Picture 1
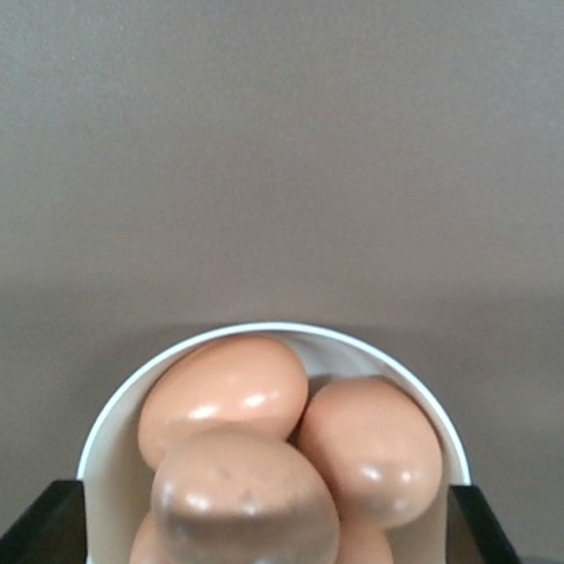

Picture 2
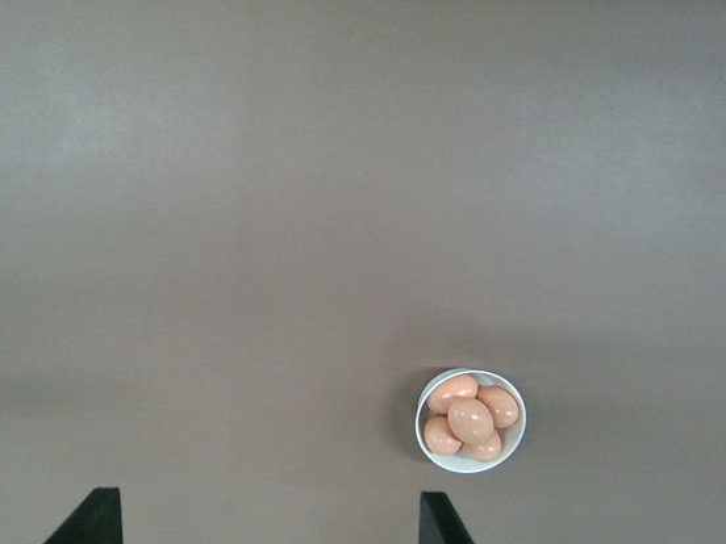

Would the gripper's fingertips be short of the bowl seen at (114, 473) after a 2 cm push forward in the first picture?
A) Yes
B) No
A) Yes
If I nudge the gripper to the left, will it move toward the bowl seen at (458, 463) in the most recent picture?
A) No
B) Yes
A) No
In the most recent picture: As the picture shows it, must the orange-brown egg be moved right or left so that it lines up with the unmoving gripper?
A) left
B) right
A) left
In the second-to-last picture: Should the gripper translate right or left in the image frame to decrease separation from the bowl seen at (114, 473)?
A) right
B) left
B) left
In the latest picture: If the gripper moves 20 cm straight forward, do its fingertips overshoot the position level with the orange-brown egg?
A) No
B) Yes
A) No
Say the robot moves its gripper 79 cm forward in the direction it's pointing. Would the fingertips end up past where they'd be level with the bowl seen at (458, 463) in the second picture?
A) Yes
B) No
A) Yes
